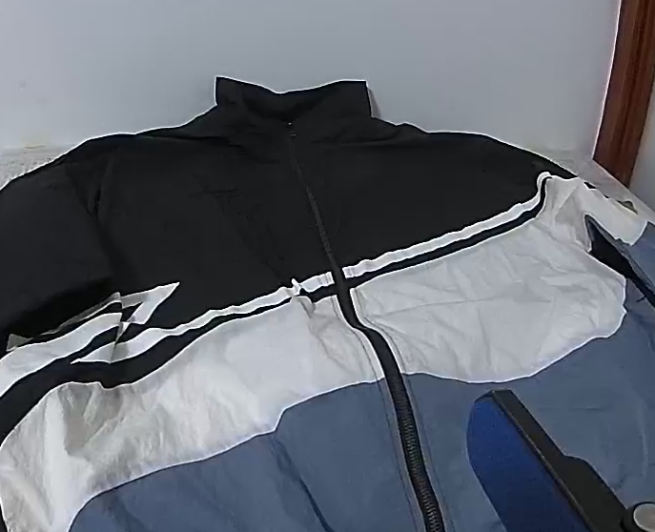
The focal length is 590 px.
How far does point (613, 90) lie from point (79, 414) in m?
0.888

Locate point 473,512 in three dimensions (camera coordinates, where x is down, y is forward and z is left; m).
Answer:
(0.150, 0.329, -0.093)

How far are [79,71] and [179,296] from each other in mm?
386

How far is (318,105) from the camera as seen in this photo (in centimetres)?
75.6

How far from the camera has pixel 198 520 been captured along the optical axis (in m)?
0.299

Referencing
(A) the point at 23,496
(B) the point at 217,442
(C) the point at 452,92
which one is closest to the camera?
(A) the point at 23,496

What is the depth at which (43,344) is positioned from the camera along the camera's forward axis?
1.289 feet

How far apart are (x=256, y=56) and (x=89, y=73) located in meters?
0.220

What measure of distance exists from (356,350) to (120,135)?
0.430 meters

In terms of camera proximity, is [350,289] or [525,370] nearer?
[525,370]

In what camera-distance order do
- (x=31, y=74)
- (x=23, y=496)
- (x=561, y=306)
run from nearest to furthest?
(x=23, y=496)
(x=561, y=306)
(x=31, y=74)

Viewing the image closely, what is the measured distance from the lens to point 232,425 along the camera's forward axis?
14.58 inches

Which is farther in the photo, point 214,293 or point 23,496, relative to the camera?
point 214,293

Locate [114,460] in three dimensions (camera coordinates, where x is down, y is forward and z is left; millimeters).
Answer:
(121, 328, 125)

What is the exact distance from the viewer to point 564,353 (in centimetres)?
45.5

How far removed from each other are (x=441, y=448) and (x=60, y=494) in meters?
0.235

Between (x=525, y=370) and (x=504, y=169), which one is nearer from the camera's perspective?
(x=525, y=370)

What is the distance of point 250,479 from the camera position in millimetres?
336

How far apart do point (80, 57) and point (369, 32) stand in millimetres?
380

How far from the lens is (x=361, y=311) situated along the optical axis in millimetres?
495

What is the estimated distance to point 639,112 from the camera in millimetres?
830

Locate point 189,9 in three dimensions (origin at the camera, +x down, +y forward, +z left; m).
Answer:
(-0.319, 0.663, 0.164)

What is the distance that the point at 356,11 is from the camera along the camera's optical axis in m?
0.713
